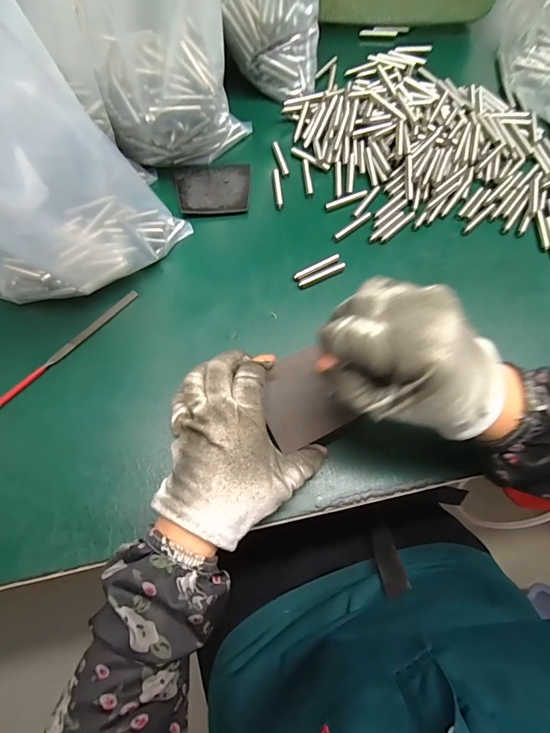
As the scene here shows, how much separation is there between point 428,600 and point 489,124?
1.632 ft

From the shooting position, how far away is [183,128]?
1.177 feet

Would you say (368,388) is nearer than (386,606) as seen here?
Yes

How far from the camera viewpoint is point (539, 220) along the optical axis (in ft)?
1.289

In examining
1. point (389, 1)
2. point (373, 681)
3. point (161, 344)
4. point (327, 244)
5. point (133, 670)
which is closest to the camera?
point (133, 670)

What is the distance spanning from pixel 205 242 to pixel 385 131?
23.6 centimetres

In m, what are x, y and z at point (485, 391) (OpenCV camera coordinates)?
(0.118, 0.014, 0.216)

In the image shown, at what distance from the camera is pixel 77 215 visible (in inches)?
13.50

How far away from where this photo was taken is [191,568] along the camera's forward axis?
0.729ft

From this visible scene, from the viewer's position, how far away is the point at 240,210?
1.291 feet

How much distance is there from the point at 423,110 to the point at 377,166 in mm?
99

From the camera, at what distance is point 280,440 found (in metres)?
0.280

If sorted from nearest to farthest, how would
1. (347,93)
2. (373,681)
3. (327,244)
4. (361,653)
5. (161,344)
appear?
(373,681) < (361,653) < (161,344) < (327,244) < (347,93)

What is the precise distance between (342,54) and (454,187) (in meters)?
0.292

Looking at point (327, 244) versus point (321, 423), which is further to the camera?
point (327, 244)

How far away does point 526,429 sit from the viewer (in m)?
0.220

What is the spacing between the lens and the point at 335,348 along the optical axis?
0.206 m

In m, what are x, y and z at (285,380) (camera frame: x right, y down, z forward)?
(0.008, 0.011, 0.297)

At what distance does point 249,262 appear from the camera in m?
0.370

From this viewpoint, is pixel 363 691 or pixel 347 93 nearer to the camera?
pixel 363 691

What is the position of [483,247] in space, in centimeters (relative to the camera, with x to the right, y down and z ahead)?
(21.1, -12.0, 38.7)

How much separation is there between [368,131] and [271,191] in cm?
13.8

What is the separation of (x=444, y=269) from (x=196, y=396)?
0.270 metres
